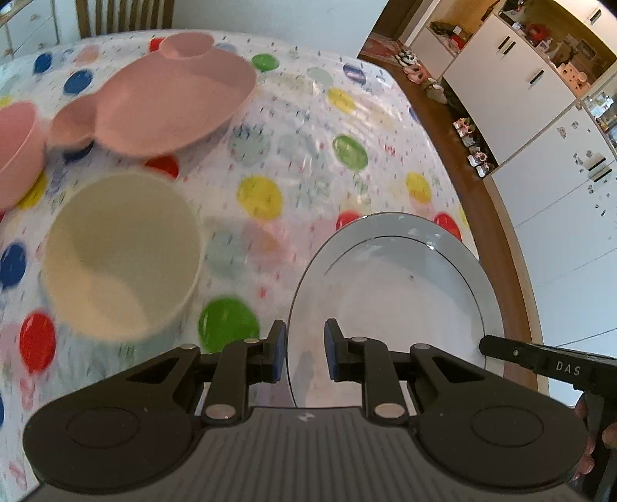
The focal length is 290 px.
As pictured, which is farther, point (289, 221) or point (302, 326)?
point (289, 221)

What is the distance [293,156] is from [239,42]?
0.795 feet

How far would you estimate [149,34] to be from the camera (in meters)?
0.293

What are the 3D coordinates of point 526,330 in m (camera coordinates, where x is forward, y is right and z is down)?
(1.377, 1.388, 0.458)

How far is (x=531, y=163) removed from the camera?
4.376 feet

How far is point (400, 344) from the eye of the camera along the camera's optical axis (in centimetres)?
19.7

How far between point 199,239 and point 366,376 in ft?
0.411

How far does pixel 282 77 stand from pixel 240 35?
0.438 ft

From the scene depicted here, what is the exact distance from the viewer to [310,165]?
28.5 cm

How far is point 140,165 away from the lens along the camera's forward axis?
22.6 cm

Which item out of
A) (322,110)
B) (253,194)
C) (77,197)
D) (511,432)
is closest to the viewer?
(511,432)

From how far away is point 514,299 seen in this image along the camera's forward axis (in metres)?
1.428

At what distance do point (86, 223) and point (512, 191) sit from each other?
6.837 ft

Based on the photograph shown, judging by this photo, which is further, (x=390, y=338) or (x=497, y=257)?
(x=497, y=257)

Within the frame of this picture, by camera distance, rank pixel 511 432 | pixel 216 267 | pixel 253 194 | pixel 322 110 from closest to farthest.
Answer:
pixel 511 432, pixel 216 267, pixel 253 194, pixel 322 110

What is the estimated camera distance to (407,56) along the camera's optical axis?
2020 millimetres

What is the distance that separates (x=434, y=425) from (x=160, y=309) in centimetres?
19.5

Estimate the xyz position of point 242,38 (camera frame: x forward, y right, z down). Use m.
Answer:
(0.344, -0.097, -0.337)

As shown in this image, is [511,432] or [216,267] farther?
[216,267]

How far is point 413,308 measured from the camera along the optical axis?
208 mm

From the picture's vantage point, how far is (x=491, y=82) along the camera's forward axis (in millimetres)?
1472

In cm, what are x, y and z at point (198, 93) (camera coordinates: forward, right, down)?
(27.7, -12.2, -18.9)

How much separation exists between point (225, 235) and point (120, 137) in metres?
0.152
